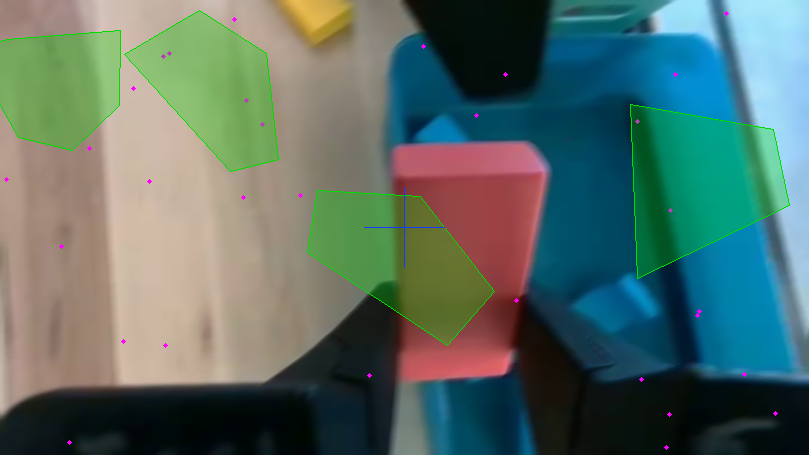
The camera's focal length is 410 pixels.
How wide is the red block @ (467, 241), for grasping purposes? 2.8cm.
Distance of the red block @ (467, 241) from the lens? 8.1cm.
